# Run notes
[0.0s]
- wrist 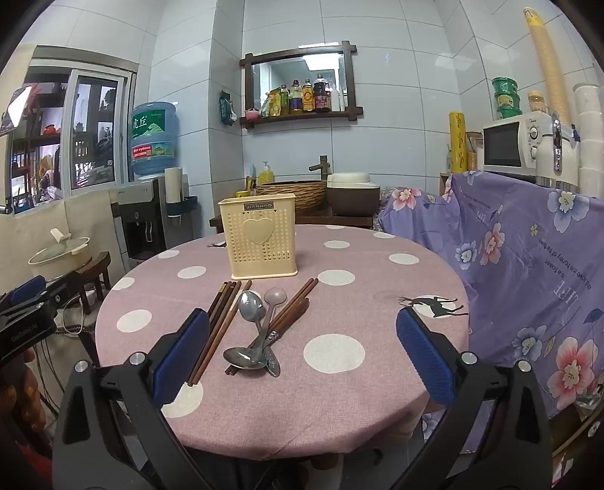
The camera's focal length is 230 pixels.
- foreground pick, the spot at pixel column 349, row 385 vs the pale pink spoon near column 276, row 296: spot at pixel column 349, row 385
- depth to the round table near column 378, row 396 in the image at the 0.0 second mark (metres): 0.18
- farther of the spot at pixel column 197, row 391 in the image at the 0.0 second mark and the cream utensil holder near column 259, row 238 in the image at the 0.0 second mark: cream utensil holder near column 259, row 238 in the image at the 0.0 second mark
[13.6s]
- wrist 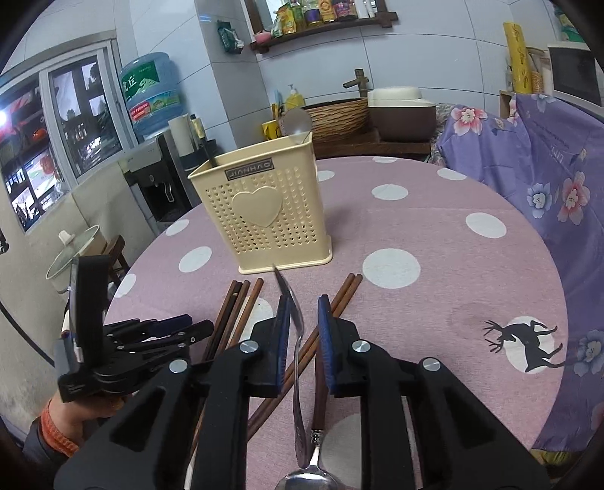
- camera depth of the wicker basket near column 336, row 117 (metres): 0.73
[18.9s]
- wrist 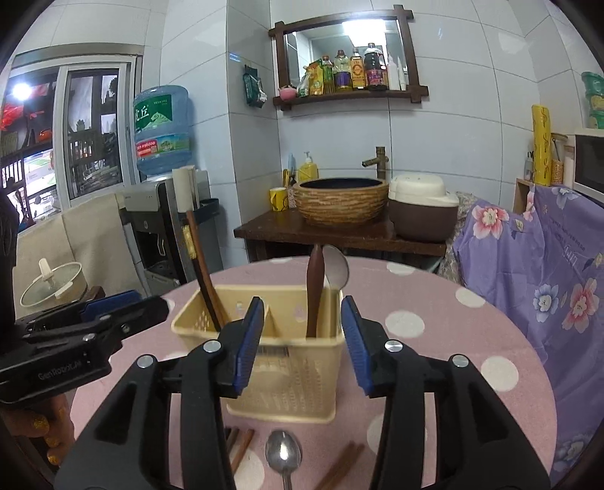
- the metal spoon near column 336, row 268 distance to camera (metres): 0.19
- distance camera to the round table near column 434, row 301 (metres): 0.39
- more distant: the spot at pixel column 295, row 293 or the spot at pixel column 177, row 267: spot at pixel column 177, row 267
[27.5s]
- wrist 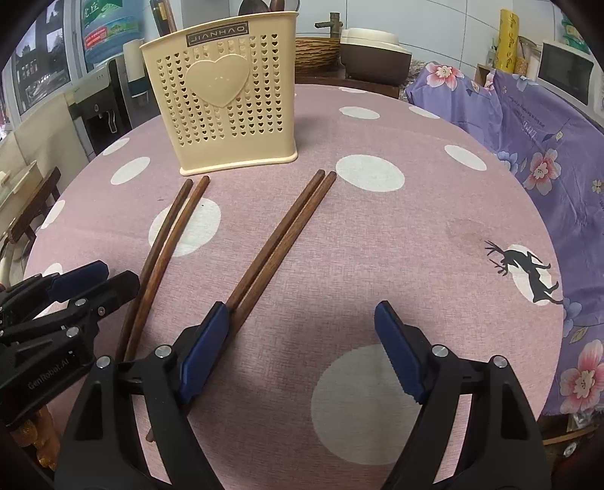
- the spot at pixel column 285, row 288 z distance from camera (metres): 0.14
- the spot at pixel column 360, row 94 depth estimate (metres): 0.44
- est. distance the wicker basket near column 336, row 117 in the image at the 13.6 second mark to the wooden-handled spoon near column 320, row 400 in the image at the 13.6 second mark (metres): 0.82
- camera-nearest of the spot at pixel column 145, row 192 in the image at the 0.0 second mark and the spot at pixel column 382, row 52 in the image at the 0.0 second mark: spot at pixel column 145, row 192 in the image at the 0.0 second mark
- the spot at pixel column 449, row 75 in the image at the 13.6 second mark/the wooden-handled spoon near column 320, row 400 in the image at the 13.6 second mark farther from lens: spot at pixel column 449, row 75 in the image at the 13.6 second mark
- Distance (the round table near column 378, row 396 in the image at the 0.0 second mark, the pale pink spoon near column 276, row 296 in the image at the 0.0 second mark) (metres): 0.22
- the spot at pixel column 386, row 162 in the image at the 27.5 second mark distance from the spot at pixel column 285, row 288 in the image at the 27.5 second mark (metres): 0.18
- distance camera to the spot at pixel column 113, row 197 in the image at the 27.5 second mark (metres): 0.21
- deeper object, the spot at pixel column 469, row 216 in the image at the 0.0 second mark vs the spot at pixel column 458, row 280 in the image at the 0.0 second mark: spot at pixel column 469, row 216 in the image at the 0.0 second mark
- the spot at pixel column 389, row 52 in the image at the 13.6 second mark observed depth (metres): 0.77
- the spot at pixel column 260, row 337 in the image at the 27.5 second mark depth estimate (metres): 0.12
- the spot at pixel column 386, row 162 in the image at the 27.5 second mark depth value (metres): 0.23
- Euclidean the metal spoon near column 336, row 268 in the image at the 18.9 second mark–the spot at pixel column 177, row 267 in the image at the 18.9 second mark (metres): 0.86
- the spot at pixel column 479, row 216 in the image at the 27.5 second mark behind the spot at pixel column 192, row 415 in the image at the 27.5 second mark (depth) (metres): 0.09
